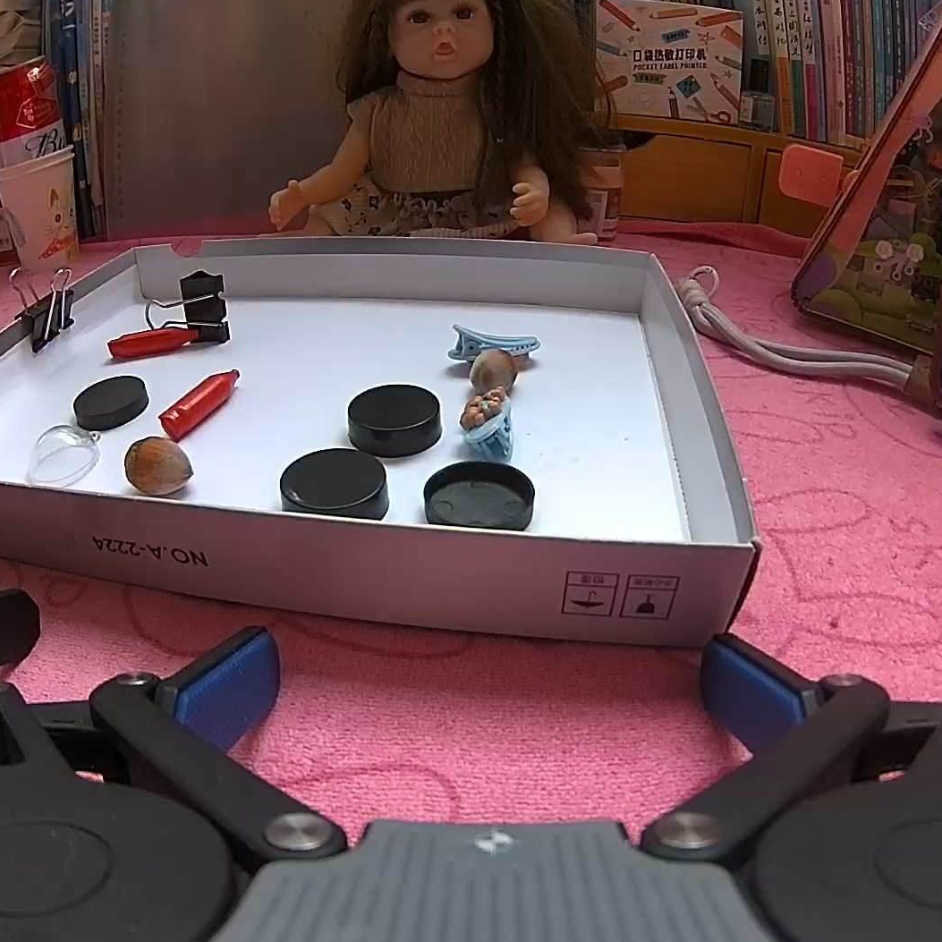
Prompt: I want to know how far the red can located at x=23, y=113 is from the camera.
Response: ~14.4 inches.

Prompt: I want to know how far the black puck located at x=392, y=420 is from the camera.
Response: ~9.1 inches.

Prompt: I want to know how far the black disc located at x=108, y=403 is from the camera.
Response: ~9.6 inches.

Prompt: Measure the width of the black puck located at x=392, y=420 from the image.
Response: ~1.3 inches.

